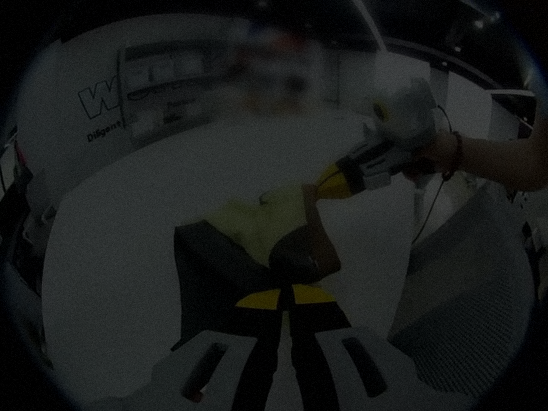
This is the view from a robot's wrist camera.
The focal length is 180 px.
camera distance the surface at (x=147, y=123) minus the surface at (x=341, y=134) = 68.6 centimeters
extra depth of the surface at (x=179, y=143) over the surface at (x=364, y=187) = 54.3 centimeters
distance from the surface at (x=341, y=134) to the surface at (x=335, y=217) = 63.2 centimeters
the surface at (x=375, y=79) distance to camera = 379.6 centimeters
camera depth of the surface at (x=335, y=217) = 31.5 centimeters
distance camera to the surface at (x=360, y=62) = 374.8 centimeters
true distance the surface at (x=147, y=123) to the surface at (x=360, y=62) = 564.6 centimeters
